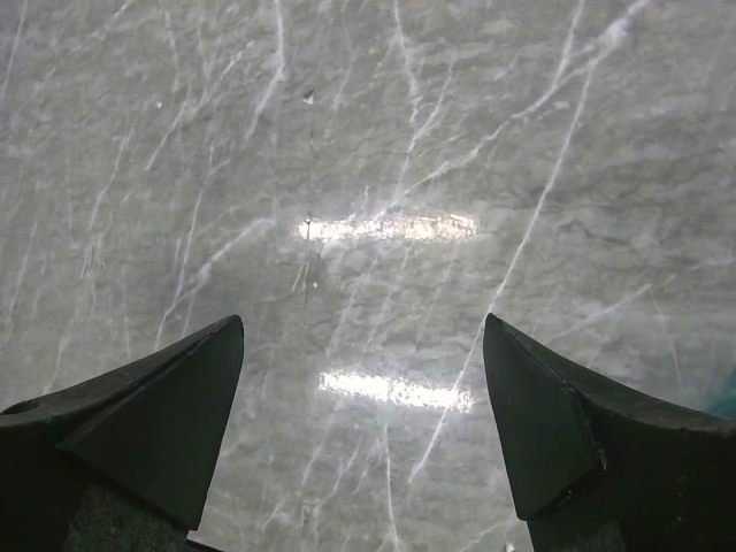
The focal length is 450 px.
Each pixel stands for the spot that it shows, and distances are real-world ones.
Say how far point (600, 166) is from point (506, 329). Reply in plain English.

Taking depth into account, point (600, 166) and point (506, 329) are 22.1 centimeters apart.

Measure point (196, 508) to point (283, 464), straight line. Reply in plain English.

Between point (196, 508) and point (283, 464), the distance is 30.3 centimeters.

What's the range from the camera to point (117, 390)? Reply in plain English.

The camera is separated from point (117, 390) by 8.6 centimeters.

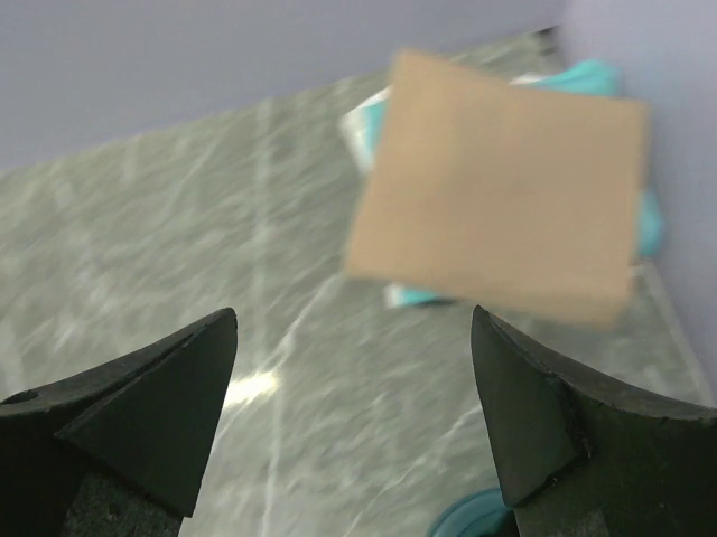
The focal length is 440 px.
Say how far point (294, 59) is from point (11, 291). Reply in plain English.

Taking depth into account, point (294, 59) and point (11, 291) are 37.6 centimeters apart.

Measure point (409, 342) to point (464, 427), straight line. Reply in plain English.

Between point (409, 342) and point (464, 427), the distance is 9.3 centimeters.

What's the range from the camera to point (409, 342)? Reply in plain English.

The camera is separated from point (409, 342) by 42.9 centimeters.

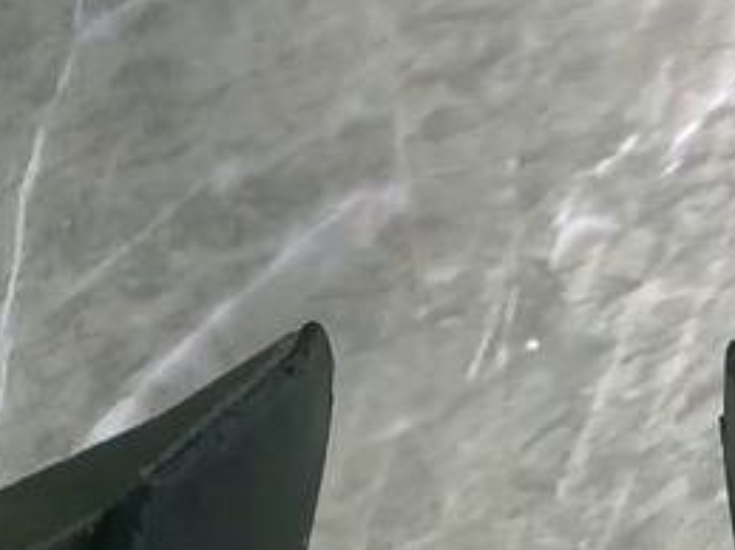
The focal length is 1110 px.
Say how far point (271, 219) is from point (461, 310). Reply in plain English.

Taking depth into account, point (271, 219) and point (461, 310) are 6.6 centimeters apart.

Measure point (302, 143) to point (685, 506), straight line. Reply in plain English.

Between point (302, 143) and point (685, 506), the distance is 21.0 centimeters.

What's the range from the camera to point (259, 440)? Reply in plain English.

The camera is separated from point (259, 440) by 12.2 centimeters.

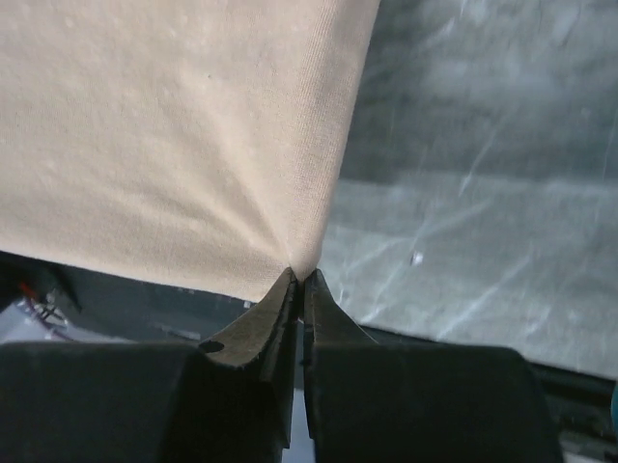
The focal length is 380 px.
Say how far point (268, 409) is from point (216, 306). Reply in plain English.

Taking depth into account, point (268, 409) and point (216, 306) are 26.8 centimeters apart.

Measure point (321, 211) to point (26, 260), straight line. Reply in plain English.

Between point (321, 211) and point (26, 260), the distance is 38.1 centimeters.

What's the range from the camera to point (26, 260)? Reply in plain English.

The camera is separated from point (26, 260) by 37.6 centimeters.

